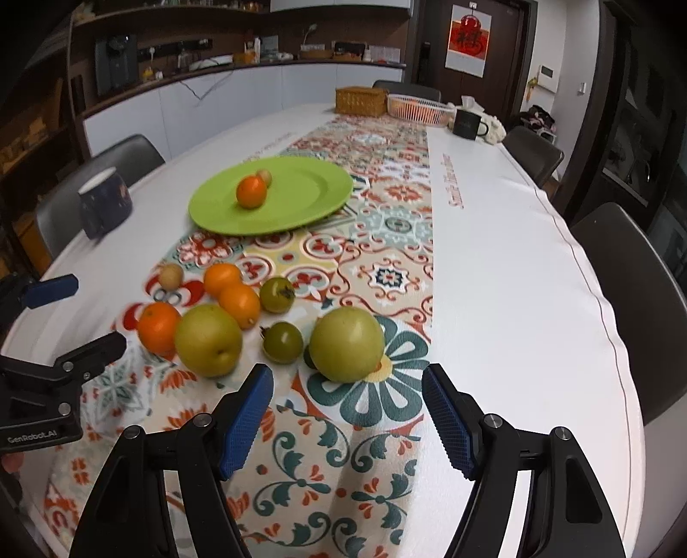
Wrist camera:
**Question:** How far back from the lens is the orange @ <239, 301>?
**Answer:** approx. 7.2 inches

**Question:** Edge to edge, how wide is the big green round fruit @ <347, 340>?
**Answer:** approx. 1.9 inches

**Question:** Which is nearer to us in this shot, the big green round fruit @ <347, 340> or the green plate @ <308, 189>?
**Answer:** the big green round fruit

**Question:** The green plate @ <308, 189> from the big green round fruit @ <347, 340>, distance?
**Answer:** approx. 10.1 inches

